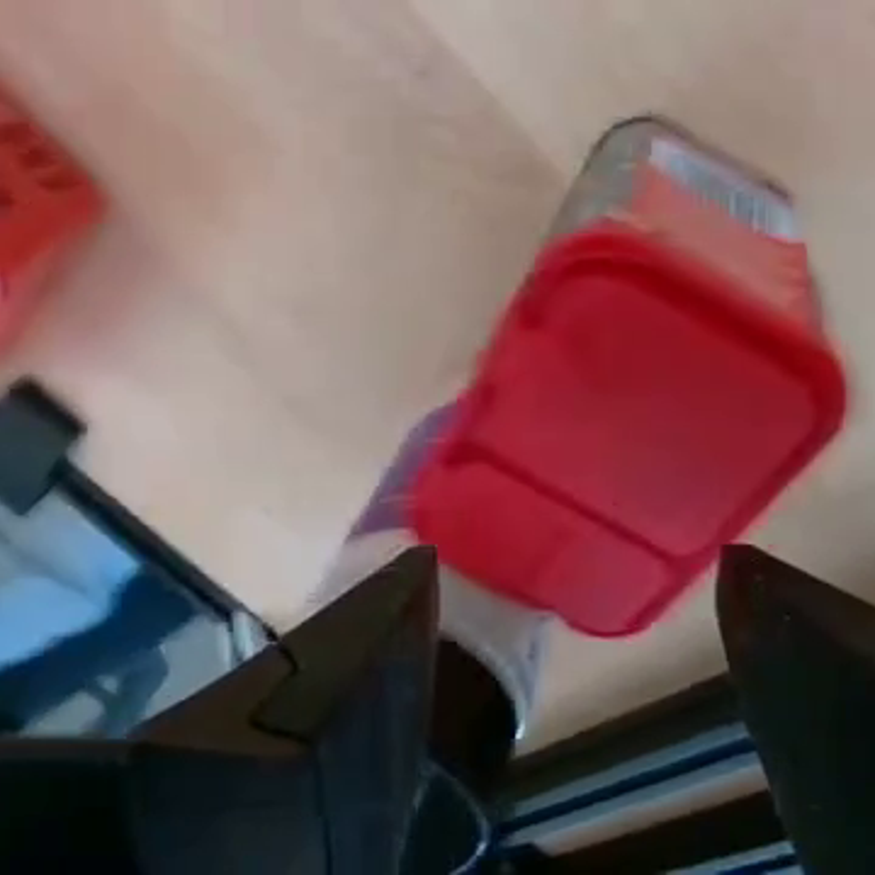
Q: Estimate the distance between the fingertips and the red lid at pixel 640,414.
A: 24 millimetres
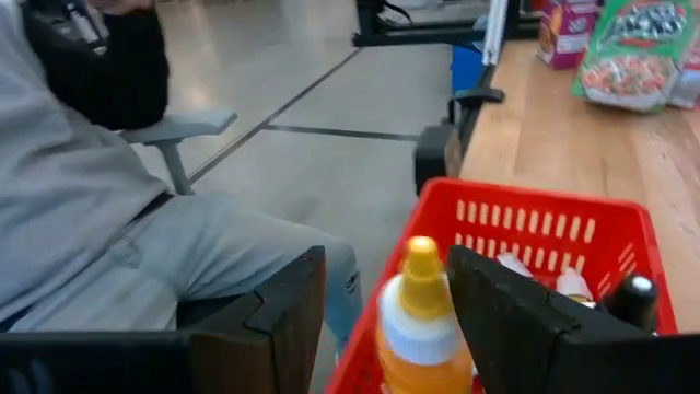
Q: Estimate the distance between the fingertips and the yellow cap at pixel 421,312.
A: 19 millimetres
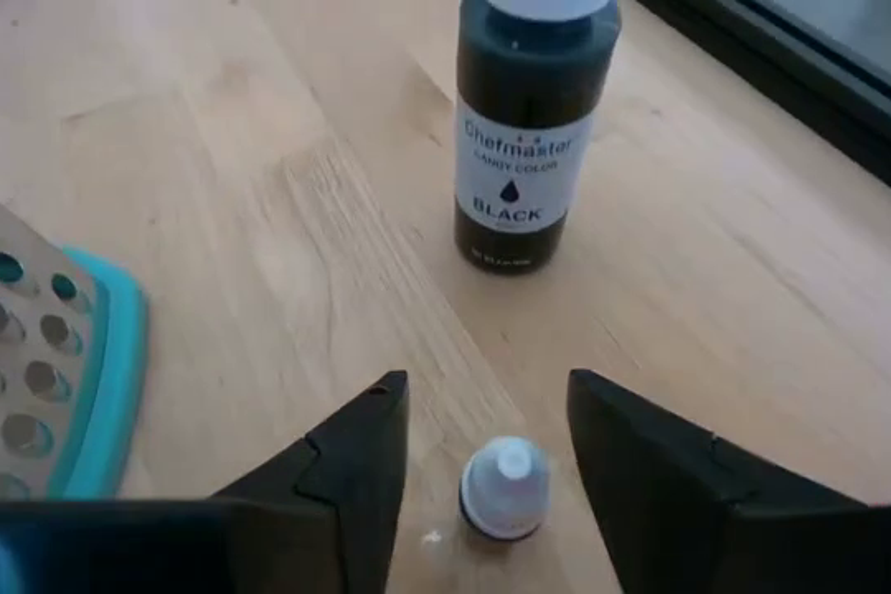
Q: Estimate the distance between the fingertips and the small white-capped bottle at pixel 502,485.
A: 22 millimetres
